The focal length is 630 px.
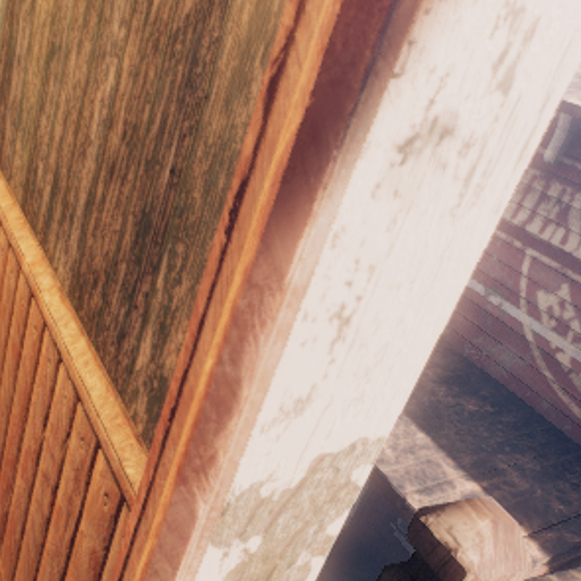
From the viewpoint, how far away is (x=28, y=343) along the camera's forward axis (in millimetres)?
1617

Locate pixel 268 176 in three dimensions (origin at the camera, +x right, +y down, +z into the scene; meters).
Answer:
(-0.02, -0.11, 0.68)

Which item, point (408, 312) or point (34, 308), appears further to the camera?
point (34, 308)

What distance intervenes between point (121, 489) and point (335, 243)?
617 millimetres

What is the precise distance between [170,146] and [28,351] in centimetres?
79

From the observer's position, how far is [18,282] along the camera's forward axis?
1.74 meters

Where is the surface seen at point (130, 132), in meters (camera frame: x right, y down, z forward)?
(-0.29, -0.28, 1.26)

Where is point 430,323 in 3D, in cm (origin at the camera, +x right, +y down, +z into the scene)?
(19, 5, 83)

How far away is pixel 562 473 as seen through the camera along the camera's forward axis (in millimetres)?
5768

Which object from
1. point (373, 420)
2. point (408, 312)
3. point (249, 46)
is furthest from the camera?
point (249, 46)

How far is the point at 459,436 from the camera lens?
20.0 feet

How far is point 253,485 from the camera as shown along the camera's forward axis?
81 cm

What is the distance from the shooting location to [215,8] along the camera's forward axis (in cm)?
102

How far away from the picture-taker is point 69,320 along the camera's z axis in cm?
144

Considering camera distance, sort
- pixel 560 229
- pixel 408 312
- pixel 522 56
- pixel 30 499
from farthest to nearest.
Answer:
pixel 560 229 → pixel 30 499 → pixel 408 312 → pixel 522 56

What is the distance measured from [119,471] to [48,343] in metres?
0.52

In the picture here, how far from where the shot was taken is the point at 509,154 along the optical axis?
2.51ft

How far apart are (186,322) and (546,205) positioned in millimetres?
6884

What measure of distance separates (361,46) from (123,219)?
0.76 m

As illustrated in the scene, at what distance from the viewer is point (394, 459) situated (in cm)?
559

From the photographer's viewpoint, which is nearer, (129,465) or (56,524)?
(129,465)

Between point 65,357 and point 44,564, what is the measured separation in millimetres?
483

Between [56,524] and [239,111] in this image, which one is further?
[56,524]
